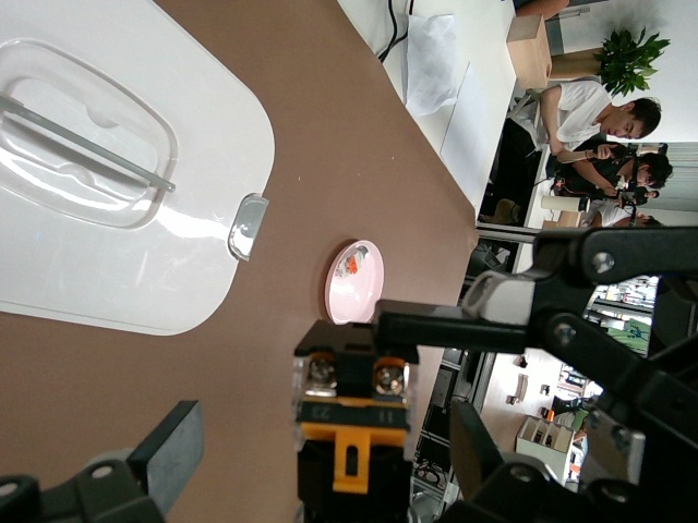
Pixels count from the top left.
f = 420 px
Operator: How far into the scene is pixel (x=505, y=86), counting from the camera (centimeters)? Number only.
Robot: 140.5
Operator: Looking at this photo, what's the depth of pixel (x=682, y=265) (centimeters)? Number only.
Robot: 16.7
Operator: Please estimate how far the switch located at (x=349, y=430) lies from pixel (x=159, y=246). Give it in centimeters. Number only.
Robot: 25.5
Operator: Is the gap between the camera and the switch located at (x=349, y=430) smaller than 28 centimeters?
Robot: yes
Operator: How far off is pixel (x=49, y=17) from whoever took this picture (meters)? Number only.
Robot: 0.257
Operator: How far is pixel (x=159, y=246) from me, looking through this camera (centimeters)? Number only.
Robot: 33.8
